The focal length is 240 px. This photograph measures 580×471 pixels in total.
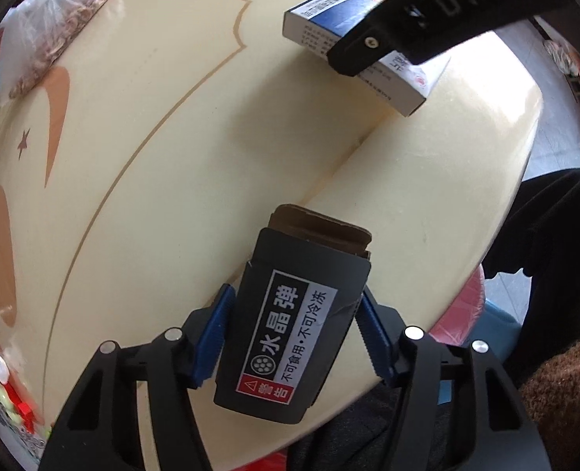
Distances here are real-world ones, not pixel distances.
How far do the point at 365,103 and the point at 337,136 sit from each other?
0.098 feet

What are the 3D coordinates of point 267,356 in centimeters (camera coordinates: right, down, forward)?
(-1.0, 5.4, 9.8)

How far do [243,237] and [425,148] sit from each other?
0.396 ft

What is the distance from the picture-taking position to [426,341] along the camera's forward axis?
0.225ft

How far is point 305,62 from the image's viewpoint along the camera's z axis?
0.121m

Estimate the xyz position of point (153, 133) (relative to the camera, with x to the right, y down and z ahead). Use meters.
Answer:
(-0.086, -0.063, 0.123)

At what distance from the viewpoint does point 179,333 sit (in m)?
0.075

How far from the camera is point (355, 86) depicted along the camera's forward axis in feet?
0.398

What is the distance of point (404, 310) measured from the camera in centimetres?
12.8

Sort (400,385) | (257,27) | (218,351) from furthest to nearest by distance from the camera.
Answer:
(257,27) > (218,351) > (400,385)

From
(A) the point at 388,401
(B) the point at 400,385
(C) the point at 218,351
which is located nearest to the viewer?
(B) the point at 400,385

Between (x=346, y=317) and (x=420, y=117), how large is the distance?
0.127 meters

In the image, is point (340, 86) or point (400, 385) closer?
point (400, 385)

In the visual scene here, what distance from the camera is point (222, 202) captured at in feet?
0.410

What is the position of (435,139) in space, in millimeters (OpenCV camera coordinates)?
(92, -60, 123)

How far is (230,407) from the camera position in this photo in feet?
0.323

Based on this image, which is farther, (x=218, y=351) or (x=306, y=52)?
(x=306, y=52)

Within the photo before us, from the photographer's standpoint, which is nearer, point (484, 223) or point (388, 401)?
point (484, 223)

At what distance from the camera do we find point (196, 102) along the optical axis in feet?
0.402

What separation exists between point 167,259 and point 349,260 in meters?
0.100

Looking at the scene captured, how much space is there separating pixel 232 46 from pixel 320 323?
0.570 ft

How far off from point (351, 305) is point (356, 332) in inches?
1.74

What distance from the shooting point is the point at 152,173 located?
12.4cm
